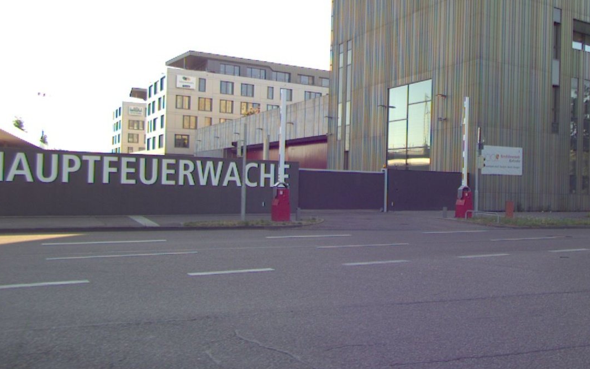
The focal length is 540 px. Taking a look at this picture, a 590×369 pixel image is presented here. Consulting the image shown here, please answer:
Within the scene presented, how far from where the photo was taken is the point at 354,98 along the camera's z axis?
42.5 m

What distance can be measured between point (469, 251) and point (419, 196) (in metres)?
17.8

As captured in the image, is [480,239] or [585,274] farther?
[480,239]

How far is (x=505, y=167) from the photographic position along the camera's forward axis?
3197 centimetres

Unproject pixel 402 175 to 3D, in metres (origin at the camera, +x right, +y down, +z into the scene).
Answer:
(5.87, -0.47, 29.12)

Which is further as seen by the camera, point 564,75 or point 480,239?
point 564,75

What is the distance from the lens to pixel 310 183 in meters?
26.8

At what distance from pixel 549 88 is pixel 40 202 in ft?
98.1

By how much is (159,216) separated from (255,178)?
5429 millimetres

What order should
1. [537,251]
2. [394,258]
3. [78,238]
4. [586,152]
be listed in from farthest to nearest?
[586,152]
[78,238]
[537,251]
[394,258]

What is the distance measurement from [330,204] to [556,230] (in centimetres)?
1131

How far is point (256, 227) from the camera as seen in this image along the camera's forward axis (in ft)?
60.9

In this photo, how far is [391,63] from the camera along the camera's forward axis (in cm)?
3805

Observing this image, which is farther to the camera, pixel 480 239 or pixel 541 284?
pixel 480 239

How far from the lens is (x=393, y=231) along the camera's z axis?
17.5m

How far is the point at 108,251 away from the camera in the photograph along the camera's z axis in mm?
11701

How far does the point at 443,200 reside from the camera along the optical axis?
3048 cm

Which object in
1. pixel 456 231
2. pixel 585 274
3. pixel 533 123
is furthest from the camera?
pixel 533 123

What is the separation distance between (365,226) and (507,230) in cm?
503

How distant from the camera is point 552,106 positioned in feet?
112

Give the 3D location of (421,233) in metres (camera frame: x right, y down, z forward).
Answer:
(4.03, 1.48, 17.02)

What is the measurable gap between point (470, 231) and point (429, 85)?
18.2 metres

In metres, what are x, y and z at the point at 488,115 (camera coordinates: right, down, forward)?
(11.46, -3.89, 31.20)
